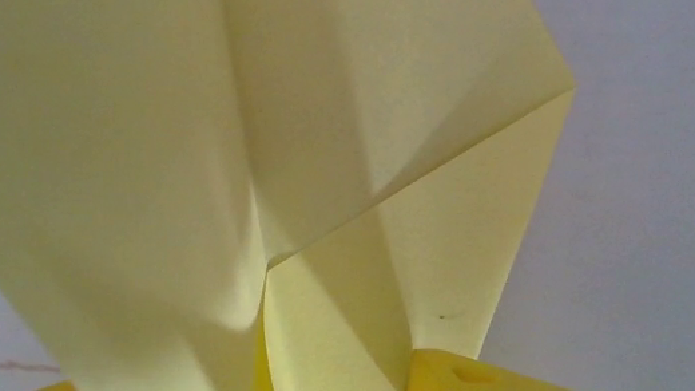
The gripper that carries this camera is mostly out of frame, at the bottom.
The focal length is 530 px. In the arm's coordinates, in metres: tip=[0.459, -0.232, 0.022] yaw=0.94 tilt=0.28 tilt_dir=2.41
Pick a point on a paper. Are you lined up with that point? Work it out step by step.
Paper: at (233, 111)
Where the gripper would land: (294, 377)
Gap right in the image ≈ -0.009 m
Gap up in the image ≈ 0.047 m
Image right, in the arm's axes = (cos(yaw), sin(yaw)) = (cos(0.94), sin(0.94)) = (0.590, 0.808)
Image up, in the arm's axes = (-sin(yaw), cos(yaw)) = (-0.808, 0.590)
Move = gap right * image right + gap up * image up = -0.009 * (0.590, 0.808) + 0.047 * (-0.808, 0.590) = (-0.043, 0.020) m
Goal = tip + move = (0.459, -0.232) + (-0.043, 0.020) = (0.416, -0.212) m
Distance to move = sqrt((-0.043)^2 + 0.020^2) = 0.047 m
Lined up (within 0.02 m)? 0.047 >= 0.02, so no
